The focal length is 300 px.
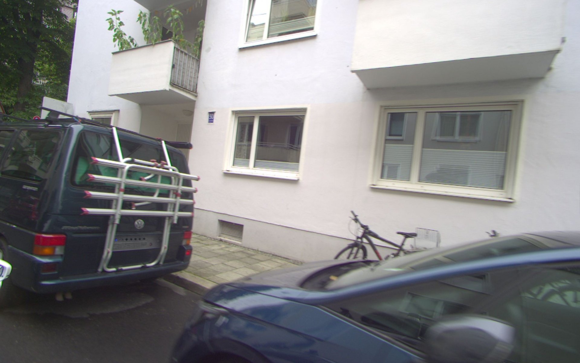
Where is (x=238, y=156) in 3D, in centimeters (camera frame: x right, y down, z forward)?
(-127, -77, 719)

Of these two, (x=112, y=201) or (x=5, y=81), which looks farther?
(x=5, y=81)

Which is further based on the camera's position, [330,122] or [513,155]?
[330,122]

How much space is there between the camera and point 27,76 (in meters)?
16.0

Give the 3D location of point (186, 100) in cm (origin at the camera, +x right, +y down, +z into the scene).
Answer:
(-266, -217, 757)

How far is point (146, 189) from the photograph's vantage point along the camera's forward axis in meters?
3.32

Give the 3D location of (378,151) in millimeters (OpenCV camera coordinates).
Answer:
(1507, -639, 5155)

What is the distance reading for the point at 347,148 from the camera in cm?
534

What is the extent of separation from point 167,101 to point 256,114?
9.68 ft

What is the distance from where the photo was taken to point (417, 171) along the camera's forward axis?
15.9ft

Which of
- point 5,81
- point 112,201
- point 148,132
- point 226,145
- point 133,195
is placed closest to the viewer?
point 112,201

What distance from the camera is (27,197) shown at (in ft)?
8.90

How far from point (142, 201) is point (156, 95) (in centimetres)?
518

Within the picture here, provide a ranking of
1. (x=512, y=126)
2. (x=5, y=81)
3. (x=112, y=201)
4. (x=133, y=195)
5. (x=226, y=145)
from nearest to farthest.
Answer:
(x=112, y=201)
(x=133, y=195)
(x=512, y=126)
(x=226, y=145)
(x=5, y=81)

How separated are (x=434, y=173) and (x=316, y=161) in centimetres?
203

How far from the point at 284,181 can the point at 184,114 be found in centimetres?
494

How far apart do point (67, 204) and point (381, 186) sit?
4.19m

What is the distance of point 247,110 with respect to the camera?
21.8 ft

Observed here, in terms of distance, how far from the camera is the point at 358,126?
5.23 m

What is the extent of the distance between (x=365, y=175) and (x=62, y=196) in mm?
4172

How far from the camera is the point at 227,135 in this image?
22.4 ft

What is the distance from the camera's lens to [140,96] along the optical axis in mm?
7830

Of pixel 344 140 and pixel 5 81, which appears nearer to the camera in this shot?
pixel 344 140
